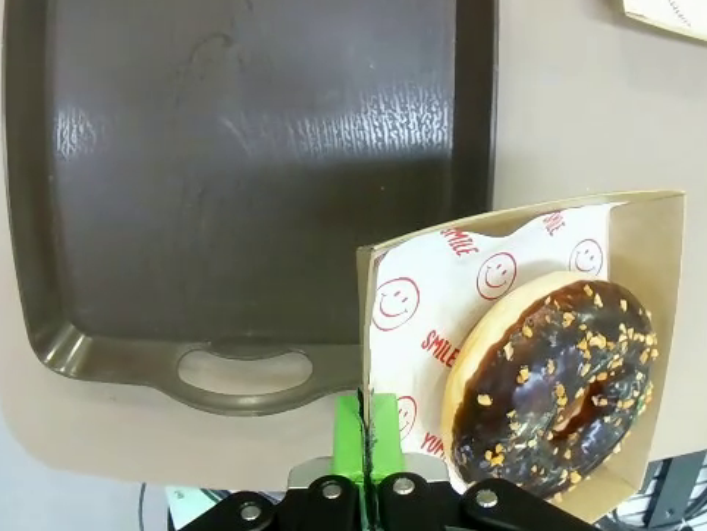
how far apart the box located at <522, 233> and the chocolate donut located at <552, 373>
Answer in metres.
Answer: roughly 0.04 metres
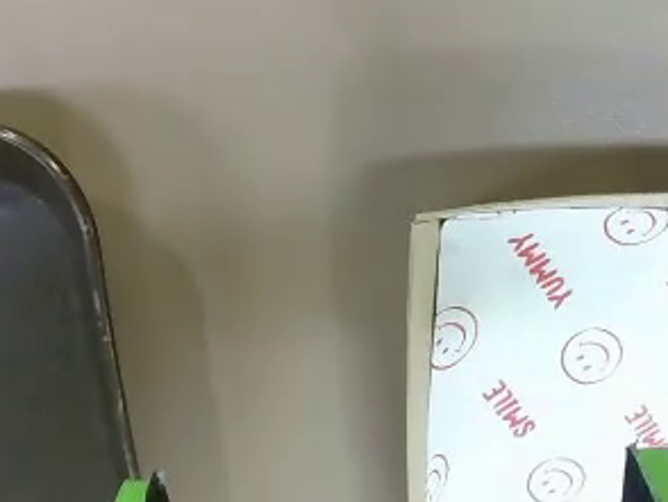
how far apart the empty paper-lined box located at <646, 396> and the spot at pixel <298, 64>
Answer in metres.
Answer: roughly 0.14 metres
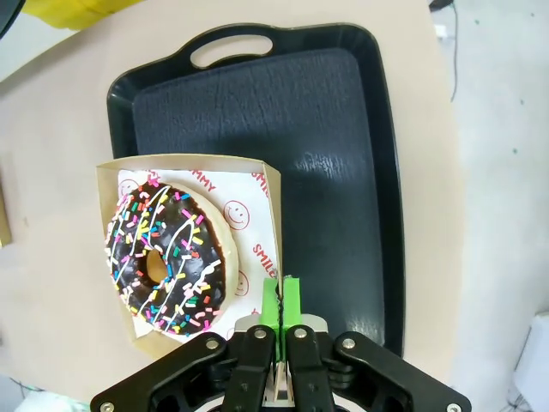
how far apart the spot at pixel <247, 130> and the spot at pixel <366, 257>
Answer in metres.
Answer: roughly 0.18 metres
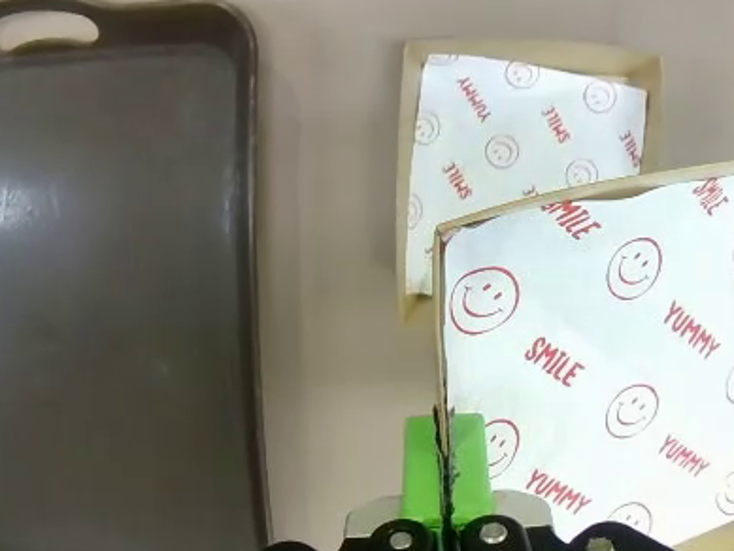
how far apart the box located at <663, 351> and the spot at pixel <367, 531>
Answer in metres.
Answer: roughly 0.10 metres
